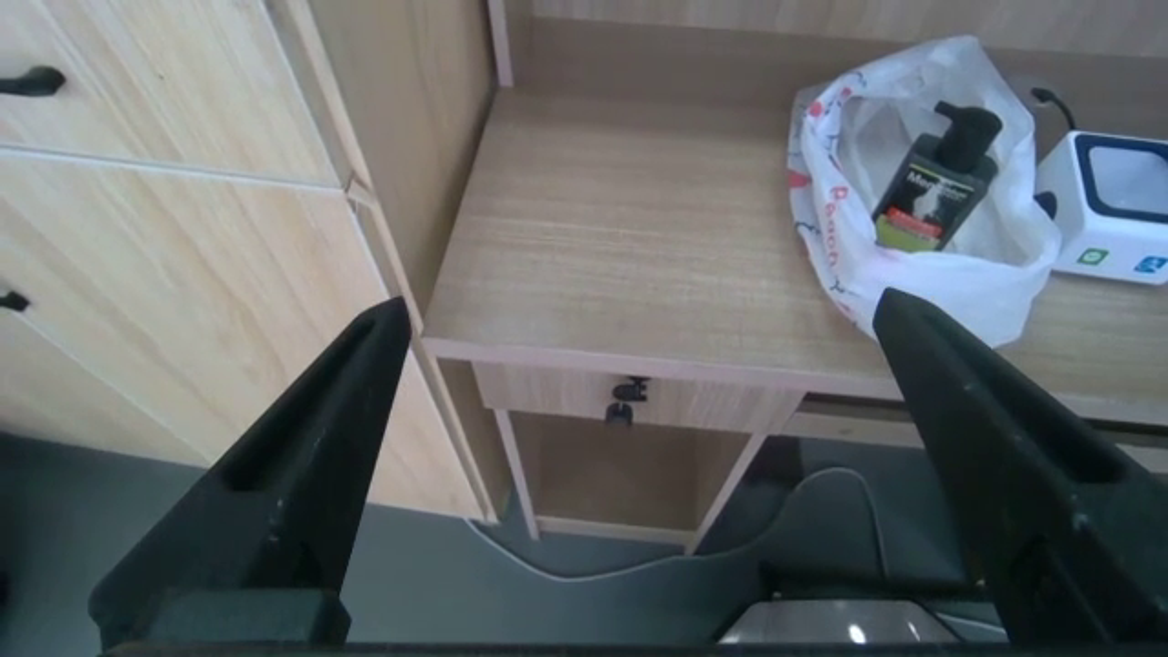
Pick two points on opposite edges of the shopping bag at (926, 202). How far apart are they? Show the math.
Physical span ≈ 21.3 cm
Edges: (798, 232), (1034, 177)
Span in the image = √((1034 − 798)² + (232 − 177)²) = 242 px
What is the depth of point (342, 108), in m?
0.372
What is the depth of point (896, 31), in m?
0.692
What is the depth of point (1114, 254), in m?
0.490
